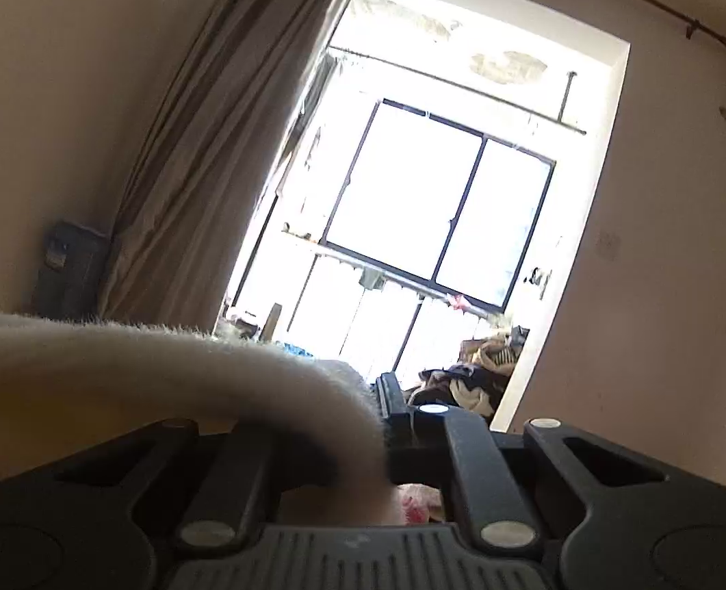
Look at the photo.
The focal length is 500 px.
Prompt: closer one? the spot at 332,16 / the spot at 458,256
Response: The spot at 332,16

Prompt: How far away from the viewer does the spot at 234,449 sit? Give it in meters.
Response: 0.08 m

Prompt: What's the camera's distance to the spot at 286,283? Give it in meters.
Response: 3.56 m

